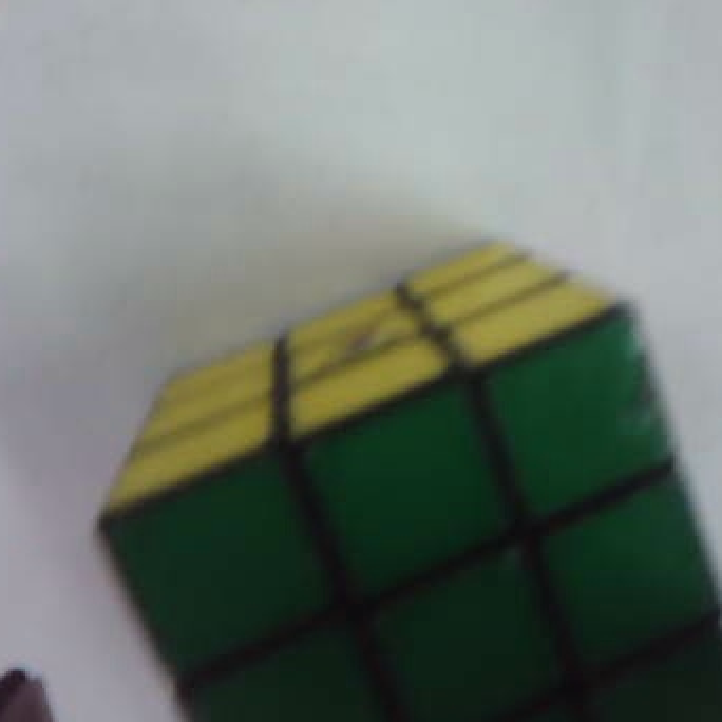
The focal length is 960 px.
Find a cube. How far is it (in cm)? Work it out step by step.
Location: (404, 533)
Edge pixels: (176, 678), (681, 480)
Size in pixels = sqrt((681 - 176)**2 + (678 - 480)**2) = 542 px
Real size ~ 5.4 cm
Distance from the camera = focal length * real size / size in pixels = 960 * 5.4 / 542 = 9.6 cm
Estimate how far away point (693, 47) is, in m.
0.151
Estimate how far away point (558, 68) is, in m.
0.147
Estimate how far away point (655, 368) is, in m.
0.160
